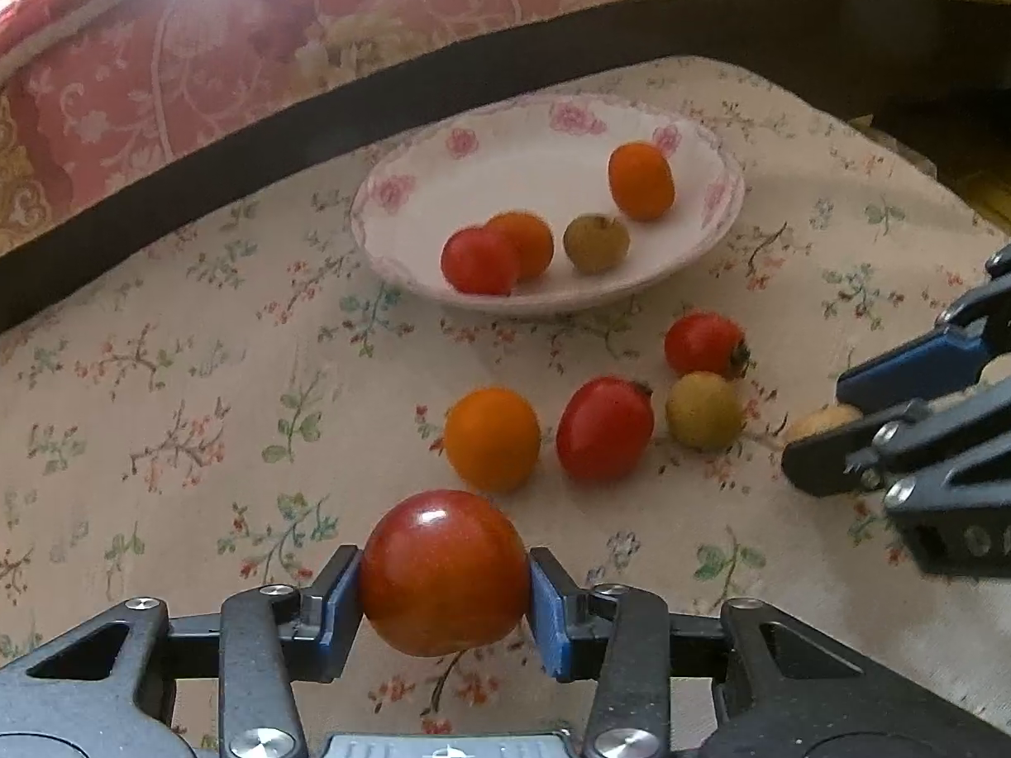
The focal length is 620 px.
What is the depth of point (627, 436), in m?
0.190
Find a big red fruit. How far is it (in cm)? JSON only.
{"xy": [442, 575], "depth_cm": 13.0}
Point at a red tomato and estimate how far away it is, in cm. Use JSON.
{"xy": [608, 422], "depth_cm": 18.9}
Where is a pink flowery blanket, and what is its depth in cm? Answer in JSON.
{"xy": [158, 41], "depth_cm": 30.4}
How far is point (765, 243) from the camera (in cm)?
25.5
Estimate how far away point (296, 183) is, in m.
0.377
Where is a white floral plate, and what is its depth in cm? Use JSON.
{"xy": [534, 154], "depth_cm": 32.1}
